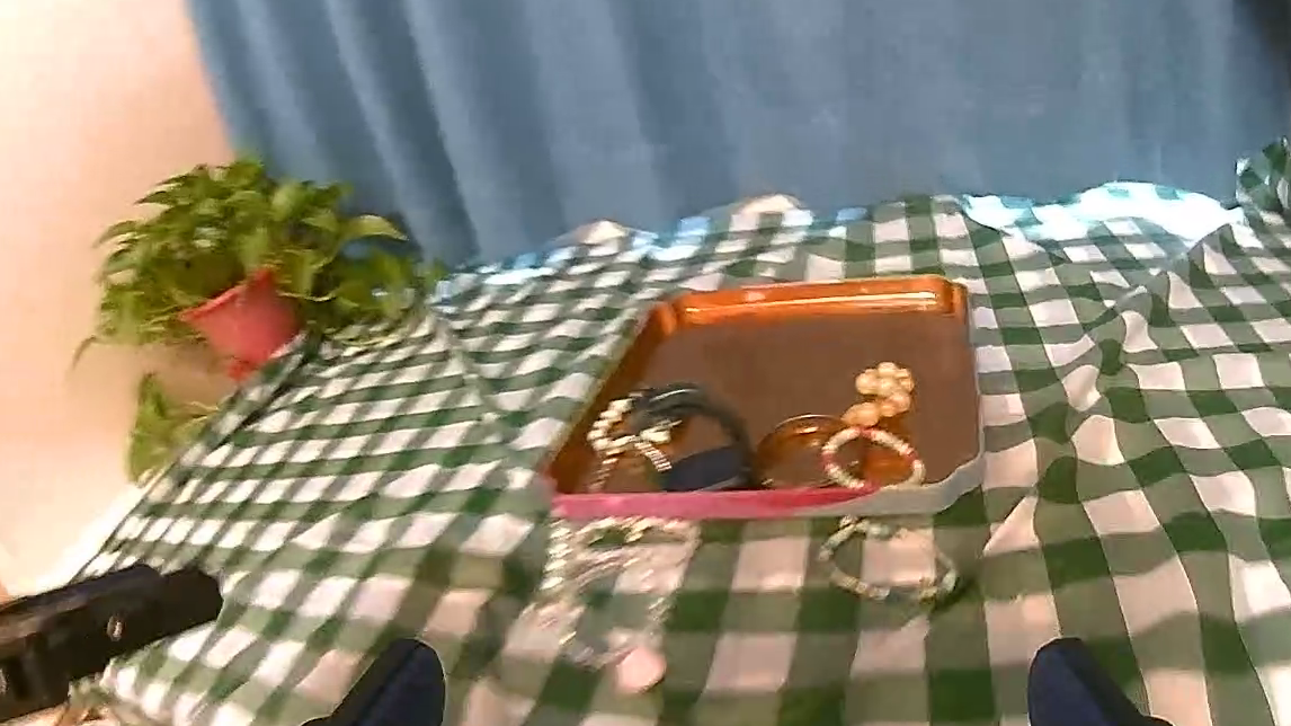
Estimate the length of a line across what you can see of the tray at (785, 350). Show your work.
Physical size: about 25.5 cm
Edges: (589, 402), (976, 393)
Apparent size = sqrt((976 - 589)^2 + (402 - 393)^2) = 387 px
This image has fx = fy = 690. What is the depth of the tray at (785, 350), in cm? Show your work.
Distance = focal length * physical size / apparent size = 690 * 25.5 / 387 = 45.5 cm
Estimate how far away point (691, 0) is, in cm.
61.1
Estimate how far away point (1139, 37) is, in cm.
47.5
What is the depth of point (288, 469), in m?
0.538
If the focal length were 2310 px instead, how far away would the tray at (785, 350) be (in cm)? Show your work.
Distance = focal length * physical size / apparent size = 2310 * 25.5 / 387 = 152.2 cm
